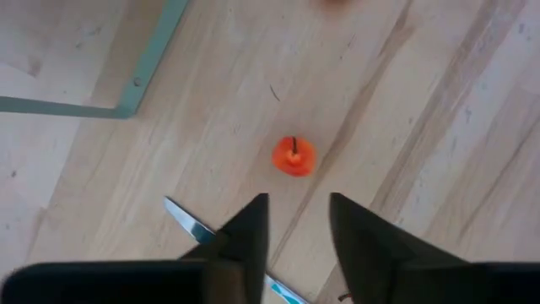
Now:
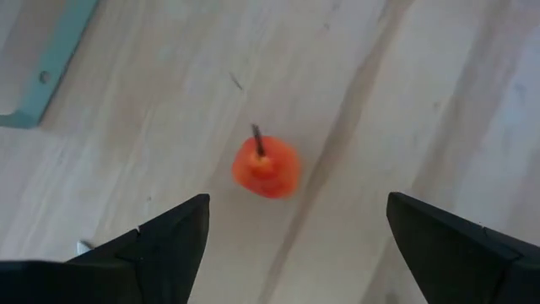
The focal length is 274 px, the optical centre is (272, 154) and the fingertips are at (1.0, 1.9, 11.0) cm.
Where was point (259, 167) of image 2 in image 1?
[292, 158]
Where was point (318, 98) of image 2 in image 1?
[331, 110]
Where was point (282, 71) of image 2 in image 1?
[307, 88]
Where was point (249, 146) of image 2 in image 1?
[286, 145]
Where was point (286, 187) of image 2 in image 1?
[306, 171]
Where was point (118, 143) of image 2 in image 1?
[191, 130]
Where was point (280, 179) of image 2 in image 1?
[303, 167]
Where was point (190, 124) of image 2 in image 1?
[241, 122]
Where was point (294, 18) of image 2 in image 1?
[319, 49]
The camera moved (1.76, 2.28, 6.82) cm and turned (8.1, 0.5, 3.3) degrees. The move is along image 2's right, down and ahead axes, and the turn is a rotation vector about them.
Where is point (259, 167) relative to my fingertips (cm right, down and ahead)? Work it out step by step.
Match in image 1: (292, 158)
Lens distortion: small
With the camera's turn undone = (292, 158) rotated by (-8.1, -0.5, -3.3) degrees = (291, 196)
Shift in x = 291 - 259 = 32 px
Pixels from centre = 291 - 272 = 19 px
Depth = (focal length * move right - pixels from centre * move ahead) / shift = (274 * 1.76 - 19 * 6.82) / 32 = (482.24 - 129.58) / 32 = 352.66 / 32 = 11.0 cm
Right of the camera = (x - centre x) * depth / focal length = (259 - 272) * 11.0 / 274 = -0.5 cm
Down from the camera = (y - centre y) * depth / focal length = (167 - 154) * 11.0 / 274 = 0.5 cm
From the fingertips = (right, down, depth) - fingertips = (-0.5, 0.5, 11.0) - (1.0, 1.9, 11.0) = (-1.5, -1.4, 0.0) cm
Would closing now pinch that exact spot? maybe
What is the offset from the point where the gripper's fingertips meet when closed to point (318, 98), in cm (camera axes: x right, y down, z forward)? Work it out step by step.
Match in image 1: (331, 110)
Lens distortion: small
With the camera's turn undone = (331, 110) rotated by (-8.1, -0.5, -3.3) degrees = (326, 146)
Shift in y = 146 - 98 = 48 px
Pixels from centre = 146 - 154 = -8 px
Depth = (focal length * move down - pixels from centre * move ahead) / shift = (274 * 2.28 - (-8) * 6.82) / 48 = (624.72 - (-54.56)) / 48 = 679.28 / 48 = 14.2 cm
Right of the camera = (x - centre x) * depth / focal length = (318 - 272) * 14.2 / 274 = 2.4 cm
Down from the camera = (y - centre y) * depth / focal length = (98 - 154) * 14.2 / 274 = -2.9 cm
From the fingertips = (right, down, depth) - fingertips = (2.4, -2.9, 14.2) - (1.0, 1.9, 11.0) = (1.4, -4.8, 3.2) cm
Would closing now pinch that exact spot? no
